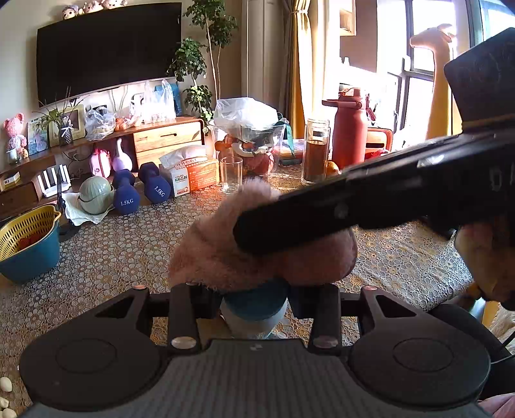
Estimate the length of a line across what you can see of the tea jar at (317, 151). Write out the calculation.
Physical size ≈ 5.8 cm
Edges: (304, 150), (328, 152)
Apparent size = √((328 - 304)² + (152 - 150)²) = 24 px
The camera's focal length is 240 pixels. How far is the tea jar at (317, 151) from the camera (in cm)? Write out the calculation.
Distance from the camera = focal length × physical size / apparent size = 240 × 5.8 / 24 = 58.0 cm
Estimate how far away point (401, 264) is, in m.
0.343
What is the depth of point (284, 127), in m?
0.611
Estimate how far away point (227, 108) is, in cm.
53.2
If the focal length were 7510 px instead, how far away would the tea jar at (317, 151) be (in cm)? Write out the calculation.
Distance from the camera = focal length × physical size / apparent size = 7510 × 5.8 / 24 = 1814.9 cm
